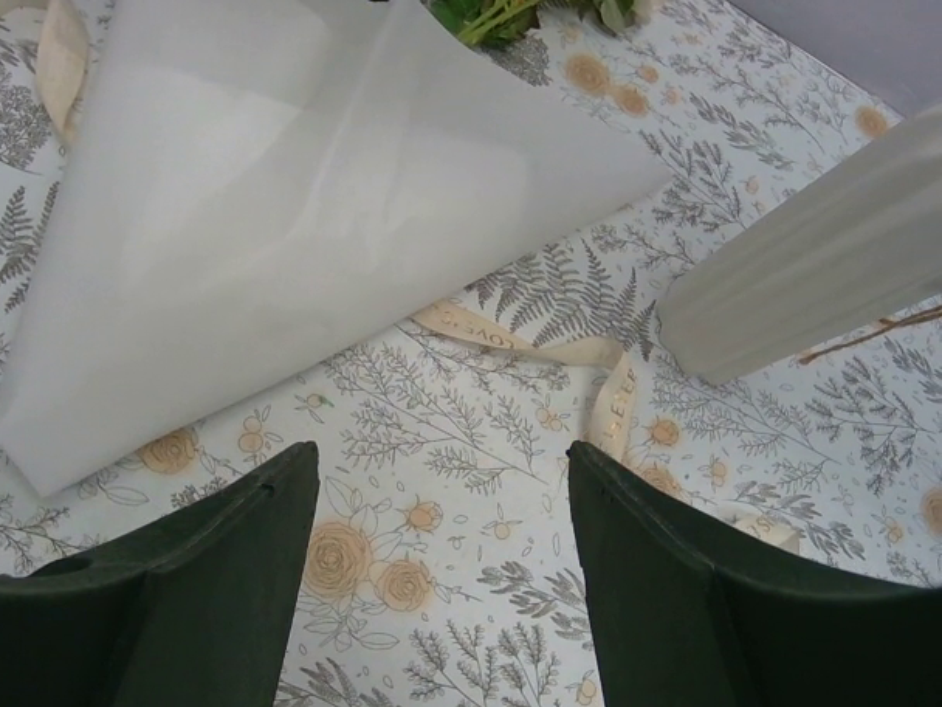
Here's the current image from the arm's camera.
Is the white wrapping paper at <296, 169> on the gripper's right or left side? left
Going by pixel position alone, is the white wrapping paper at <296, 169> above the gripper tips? yes
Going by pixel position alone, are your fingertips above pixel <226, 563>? yes
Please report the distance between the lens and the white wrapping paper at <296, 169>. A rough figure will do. about 32 cm
